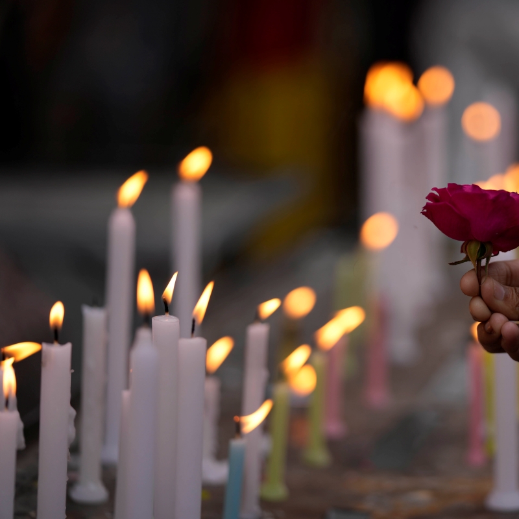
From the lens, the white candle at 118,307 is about 89 centimetres away.
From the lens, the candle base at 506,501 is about 88 centimetres away.
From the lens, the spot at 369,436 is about 103 centimetres away.
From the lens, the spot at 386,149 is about 127 centimetres away.
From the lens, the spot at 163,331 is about 72 centimetres away.
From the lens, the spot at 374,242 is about 121 centimetres away.
